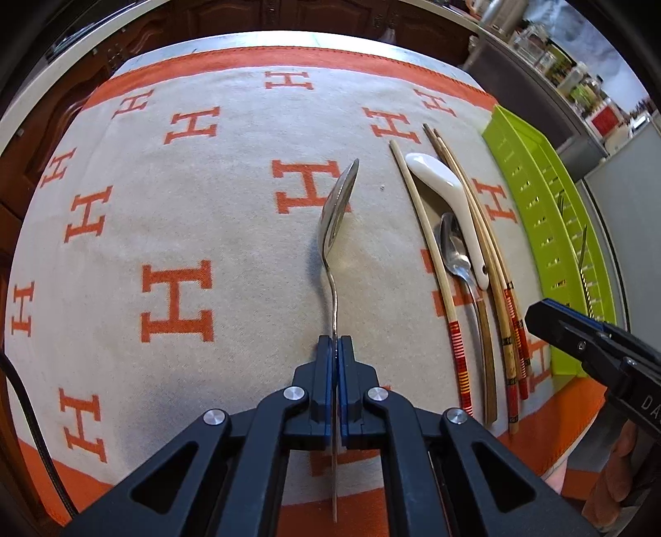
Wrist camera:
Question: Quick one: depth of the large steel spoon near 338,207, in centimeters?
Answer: Estimated at 13 cm.

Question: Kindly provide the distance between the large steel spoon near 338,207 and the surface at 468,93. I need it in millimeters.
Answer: I get 377 mm.

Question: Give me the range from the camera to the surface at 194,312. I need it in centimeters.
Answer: Close to 12 cm.

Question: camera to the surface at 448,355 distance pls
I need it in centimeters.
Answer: Its depth is about 14 cm.

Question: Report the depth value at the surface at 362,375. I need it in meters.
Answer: Looks like 0.09 m.

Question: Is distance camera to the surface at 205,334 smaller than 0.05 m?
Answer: no

